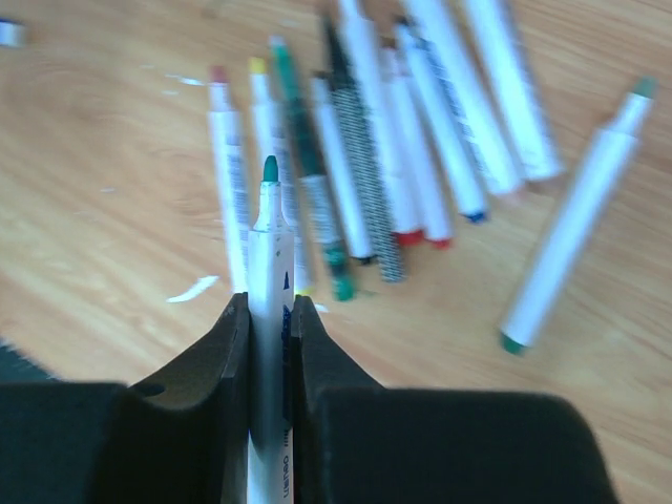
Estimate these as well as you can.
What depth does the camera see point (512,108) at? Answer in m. about 0.173 meters
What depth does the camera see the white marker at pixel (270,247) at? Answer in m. about 0.138 meters
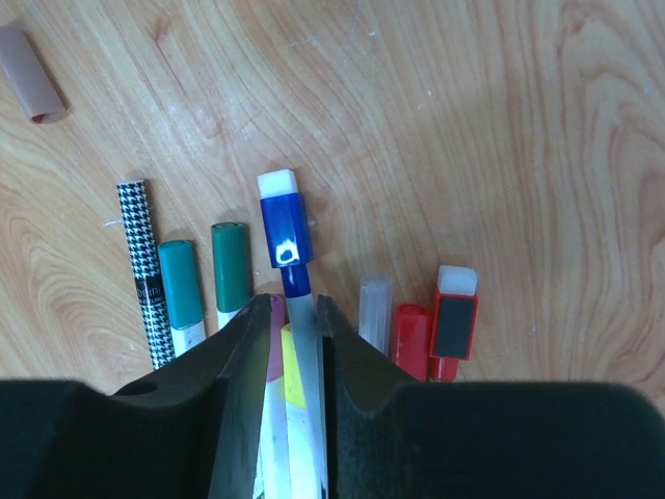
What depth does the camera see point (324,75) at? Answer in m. about 0.142 meters
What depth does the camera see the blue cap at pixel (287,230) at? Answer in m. about 0.144 meters
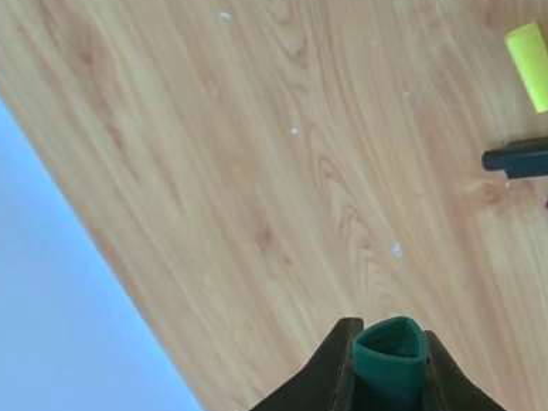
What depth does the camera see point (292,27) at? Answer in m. about 0.291 meters
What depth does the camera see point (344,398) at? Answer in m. about 0.092 meters
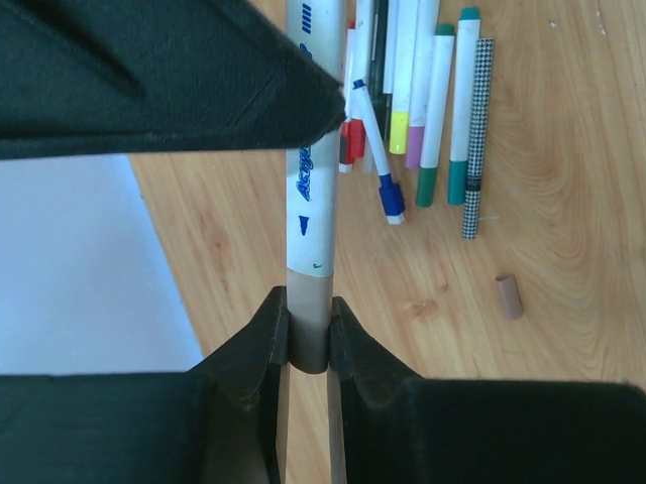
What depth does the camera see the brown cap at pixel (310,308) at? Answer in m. about 0.111 meters
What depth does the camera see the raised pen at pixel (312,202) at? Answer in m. about 0.101 meters
